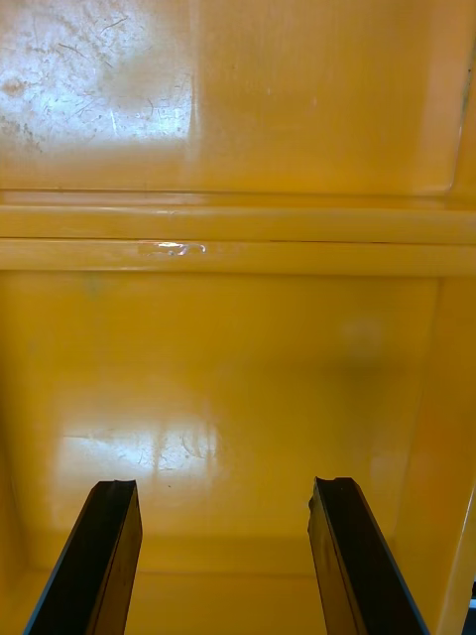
Operator: The yellow bin located at (238, 376) closer than pixel (365, 140)? (yes/no)
Robot: no
Operator: How much is the distance from the yellow bin located at (238, 376) to pixel (294, 504), in millimetres? Leave out the unit.
Robot: 119
Operator: which of pixel (16, 381) and pixel (39, 176) does the camera see from farther away
Robot: pixel (16, 381)
Operator: i need the depth for pixel (54, 552)
Use millimetres. Leave out the unit.
Robot: 321
Operator: Find the depth of pixel (294, 504). Use millimetres. Leave out the unit.
Robot: 300
